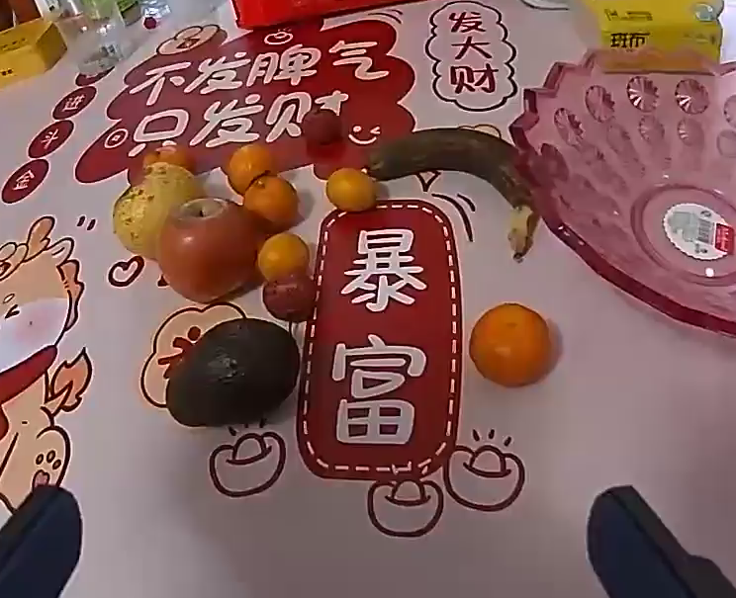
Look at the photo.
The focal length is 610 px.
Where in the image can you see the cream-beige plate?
This photo doesn't show any cream-beige plate.
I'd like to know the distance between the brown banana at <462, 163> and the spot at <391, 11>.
roughly 0.301 meters
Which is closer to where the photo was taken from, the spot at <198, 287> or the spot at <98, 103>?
the spot at <198, 287>
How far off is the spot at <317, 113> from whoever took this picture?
It's about 0.479 meters away.
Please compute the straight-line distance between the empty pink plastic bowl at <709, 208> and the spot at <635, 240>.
About 0.076 meters apart.
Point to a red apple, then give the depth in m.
<210, 249>, 0.370 meters
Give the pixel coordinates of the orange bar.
I can't answer that: there isn't an orange bar in the photo.
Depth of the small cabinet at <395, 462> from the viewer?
The camera can't see the small cabinet from here.
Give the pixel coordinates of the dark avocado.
<231, 373>
